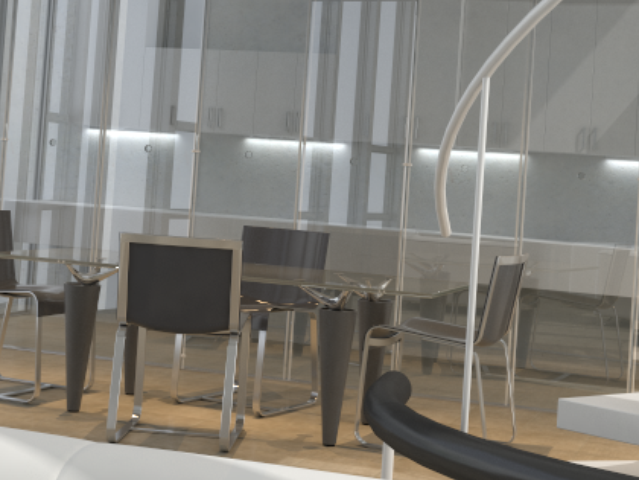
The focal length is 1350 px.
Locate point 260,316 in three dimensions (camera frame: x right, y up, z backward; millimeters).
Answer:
(-294, -377, -6827)

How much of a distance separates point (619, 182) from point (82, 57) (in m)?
3.43

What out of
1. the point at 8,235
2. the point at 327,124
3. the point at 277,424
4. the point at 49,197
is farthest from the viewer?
the point at 49,197

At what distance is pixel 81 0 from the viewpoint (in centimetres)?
848

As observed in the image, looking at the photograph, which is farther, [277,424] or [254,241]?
[254,241]

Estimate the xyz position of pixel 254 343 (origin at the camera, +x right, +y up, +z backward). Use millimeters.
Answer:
(-387, -614, -8163)

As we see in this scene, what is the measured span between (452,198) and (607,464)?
4622 mm

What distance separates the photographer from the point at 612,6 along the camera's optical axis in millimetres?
7432

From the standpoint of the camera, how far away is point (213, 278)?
232 inches

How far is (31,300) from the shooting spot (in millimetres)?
8606

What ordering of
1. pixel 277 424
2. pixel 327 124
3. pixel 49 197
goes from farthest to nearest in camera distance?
pixel 49 197
pixel 327 124
pixel 277 424

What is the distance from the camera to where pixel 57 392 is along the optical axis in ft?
23.6

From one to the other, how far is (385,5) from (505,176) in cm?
122

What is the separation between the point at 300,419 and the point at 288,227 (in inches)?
61.4

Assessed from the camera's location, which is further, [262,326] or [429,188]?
[429,188]

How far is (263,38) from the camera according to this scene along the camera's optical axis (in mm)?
8091

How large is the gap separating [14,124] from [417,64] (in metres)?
2.67

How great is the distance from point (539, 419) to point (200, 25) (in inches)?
121

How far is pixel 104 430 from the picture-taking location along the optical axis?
6267 millimetres

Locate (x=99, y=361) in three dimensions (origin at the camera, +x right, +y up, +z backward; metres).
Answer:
(-1.35, -0.74, -8.38)

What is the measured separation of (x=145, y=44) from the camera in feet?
27.4

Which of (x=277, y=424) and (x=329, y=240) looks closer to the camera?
(x=277, y=424)

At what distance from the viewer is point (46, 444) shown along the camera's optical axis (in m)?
2.45
